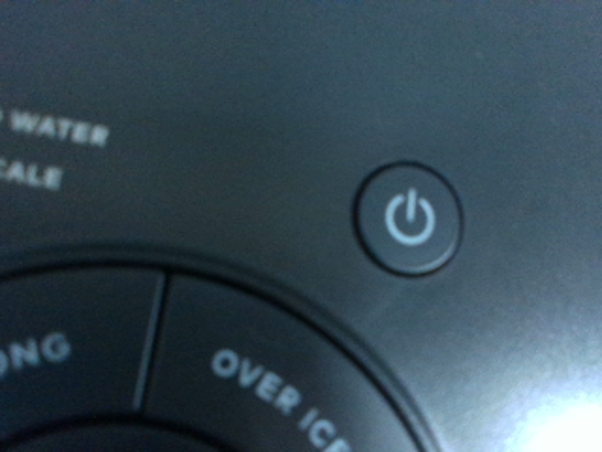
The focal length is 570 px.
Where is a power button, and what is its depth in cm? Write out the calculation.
Pixel: (409, 219)
Endpoints: (408, 164), (408, 274)
Apparent span = 274 - 164 = 110 px
Actual span ≈ 1.2 cm
Depth = focal length · actual span / apparent span = 570 · 1.2 / 110 = 6.2 cm
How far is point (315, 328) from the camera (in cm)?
5.6
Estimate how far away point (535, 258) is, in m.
0.064
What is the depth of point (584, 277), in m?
0.065
